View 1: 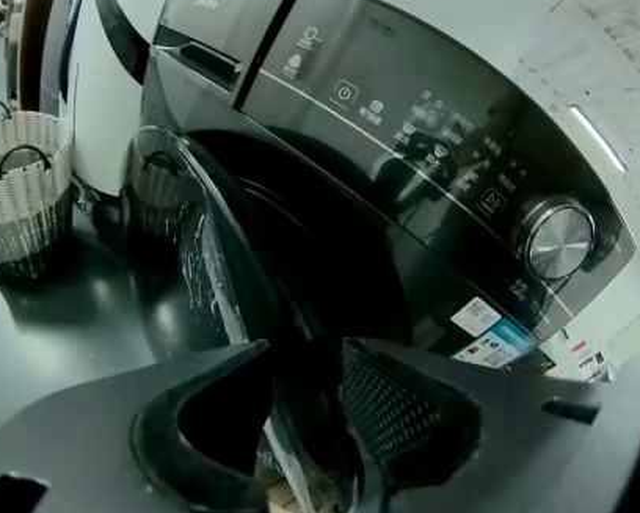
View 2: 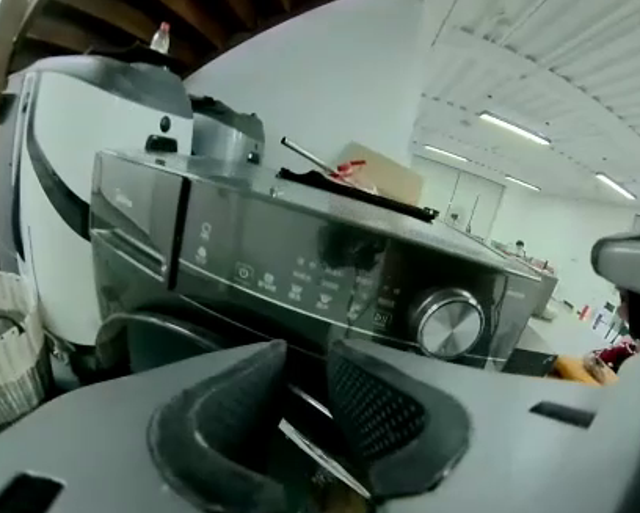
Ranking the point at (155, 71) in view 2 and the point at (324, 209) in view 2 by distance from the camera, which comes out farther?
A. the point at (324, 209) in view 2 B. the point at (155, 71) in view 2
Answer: B. the point at (155, 71) in view 2
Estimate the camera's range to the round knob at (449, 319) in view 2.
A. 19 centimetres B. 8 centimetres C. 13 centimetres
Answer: A. 19 centimetres
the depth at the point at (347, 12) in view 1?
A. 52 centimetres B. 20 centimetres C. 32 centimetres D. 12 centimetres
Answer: D. 12 centimetres
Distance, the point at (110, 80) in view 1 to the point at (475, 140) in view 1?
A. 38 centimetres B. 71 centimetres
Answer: B. 71 centimetres
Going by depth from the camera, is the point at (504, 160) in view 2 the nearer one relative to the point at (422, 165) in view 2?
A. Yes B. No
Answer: A. Yes
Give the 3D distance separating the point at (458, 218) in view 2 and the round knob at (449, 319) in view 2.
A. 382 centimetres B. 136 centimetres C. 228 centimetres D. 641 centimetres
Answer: D. 641 centimetres
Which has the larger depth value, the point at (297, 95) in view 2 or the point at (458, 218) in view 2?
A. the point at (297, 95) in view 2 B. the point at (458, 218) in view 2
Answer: B. the point at (458, 218) in view 2
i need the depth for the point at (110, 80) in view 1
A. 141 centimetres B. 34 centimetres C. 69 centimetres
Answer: B. 34 centimetres
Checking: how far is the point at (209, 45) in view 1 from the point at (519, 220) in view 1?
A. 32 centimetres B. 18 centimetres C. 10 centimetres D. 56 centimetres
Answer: A. 32 centimetres
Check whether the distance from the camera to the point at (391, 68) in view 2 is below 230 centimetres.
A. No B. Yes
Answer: B. Yes
